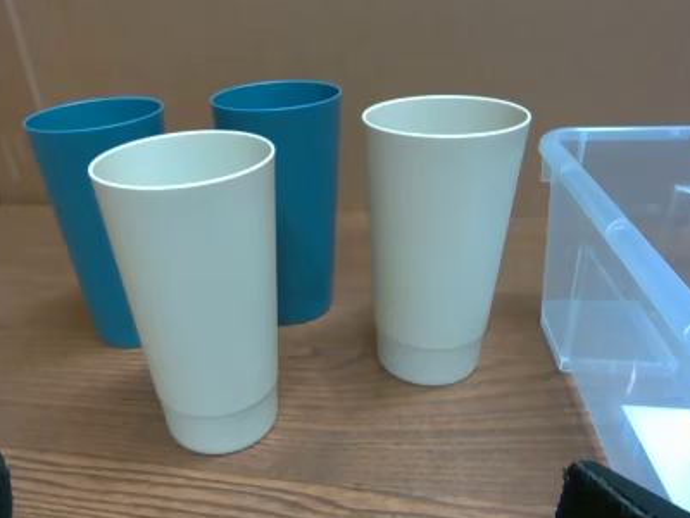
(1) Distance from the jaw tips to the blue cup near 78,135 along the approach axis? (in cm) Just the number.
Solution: 26.4
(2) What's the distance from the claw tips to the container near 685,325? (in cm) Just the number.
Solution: 15.6
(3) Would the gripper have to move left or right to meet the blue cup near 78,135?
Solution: left
